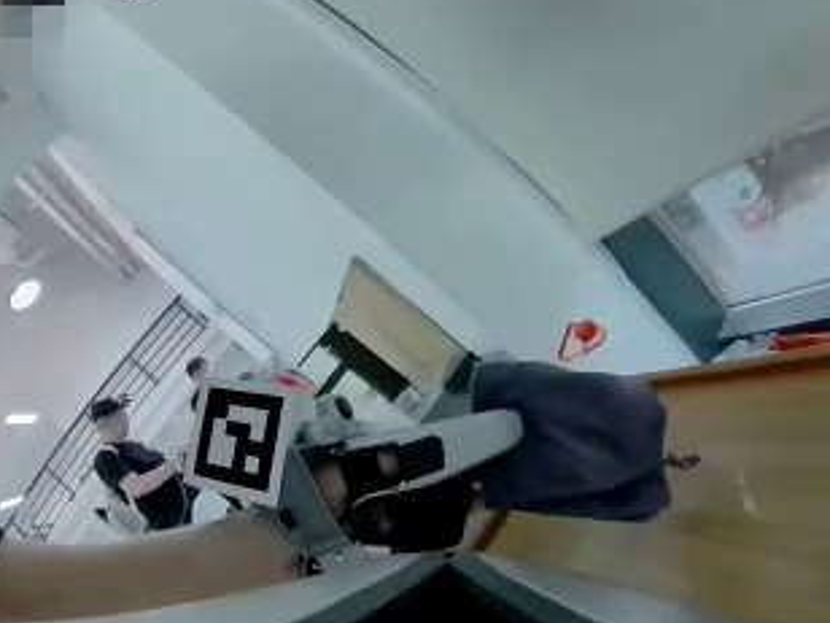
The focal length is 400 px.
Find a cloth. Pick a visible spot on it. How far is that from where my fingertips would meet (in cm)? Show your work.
Where the fingertips would meet: at (431, 550), depth: about 10.7 cm
Cloth: at (583, 438), depth: about 23.5 cm
Forward = object depth - fingertip depth = 23.5 - 10.7 = 12.8 cm
Right of the fingertips: about 8.3 cm
Down from the fingertips: about -0.6 cm
Distance = sqrt(forward^2 + right^2 + down^2) = sqrt(12.8^2 + 8.3^2 + (-0.6)^2) = 15.3 cm
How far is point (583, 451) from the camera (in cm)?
23.3
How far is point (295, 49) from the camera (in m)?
0.481
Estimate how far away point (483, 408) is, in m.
0.247
